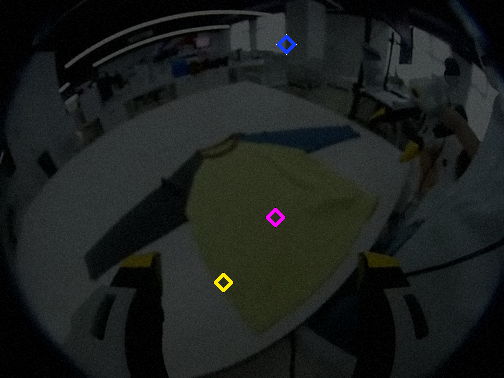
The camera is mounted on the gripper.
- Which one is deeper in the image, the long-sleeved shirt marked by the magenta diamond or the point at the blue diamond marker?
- The point at the blue diamond marker.
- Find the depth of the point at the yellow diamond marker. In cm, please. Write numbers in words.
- Twenty-two centimetres.
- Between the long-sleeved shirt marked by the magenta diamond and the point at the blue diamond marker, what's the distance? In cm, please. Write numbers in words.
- Four hundred eighty-four centimetres.
